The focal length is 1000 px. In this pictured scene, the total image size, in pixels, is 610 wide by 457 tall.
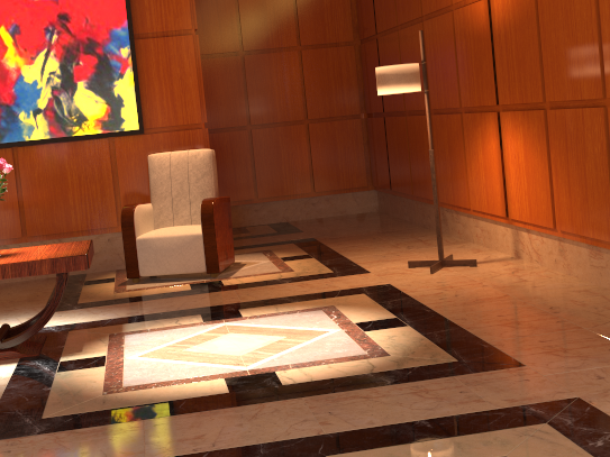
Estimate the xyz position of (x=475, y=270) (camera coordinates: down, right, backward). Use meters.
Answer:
(0.28, 1.16, -6.80)

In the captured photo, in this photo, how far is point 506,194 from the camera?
716 centimetres

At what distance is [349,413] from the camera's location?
3911 millimetres

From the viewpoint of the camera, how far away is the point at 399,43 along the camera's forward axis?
930cm

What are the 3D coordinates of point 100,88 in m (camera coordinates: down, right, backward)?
(-1.17, -1.70, -8.19)

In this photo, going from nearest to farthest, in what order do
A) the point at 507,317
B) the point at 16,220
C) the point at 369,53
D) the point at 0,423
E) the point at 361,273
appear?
the point at 0,423 → the point at 507,317 → the point at 361,273 → the point at 16,220 → the point at 369,53

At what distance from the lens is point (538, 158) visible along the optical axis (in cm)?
641

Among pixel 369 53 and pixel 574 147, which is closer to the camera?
pixel 574 147

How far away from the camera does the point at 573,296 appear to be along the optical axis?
565 cm

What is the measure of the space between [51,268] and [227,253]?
8.39 feet

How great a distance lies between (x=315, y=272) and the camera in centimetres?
735

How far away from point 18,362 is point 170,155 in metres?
2.94

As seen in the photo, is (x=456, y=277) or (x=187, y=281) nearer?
(x=456, y=277)

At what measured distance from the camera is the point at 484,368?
4.36 metres

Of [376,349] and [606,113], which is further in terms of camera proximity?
[606,113]

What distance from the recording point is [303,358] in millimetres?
4835

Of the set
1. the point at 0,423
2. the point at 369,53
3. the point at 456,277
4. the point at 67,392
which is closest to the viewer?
the point at 0,423

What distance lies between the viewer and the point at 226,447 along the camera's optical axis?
3652 mm

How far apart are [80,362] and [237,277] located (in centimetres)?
235

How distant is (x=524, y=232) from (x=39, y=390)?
11.9 ft

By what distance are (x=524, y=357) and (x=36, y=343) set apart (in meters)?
2.81

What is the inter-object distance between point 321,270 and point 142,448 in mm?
3803

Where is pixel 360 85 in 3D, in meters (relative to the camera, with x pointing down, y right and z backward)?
(-1.57, 0.60, -10.88)
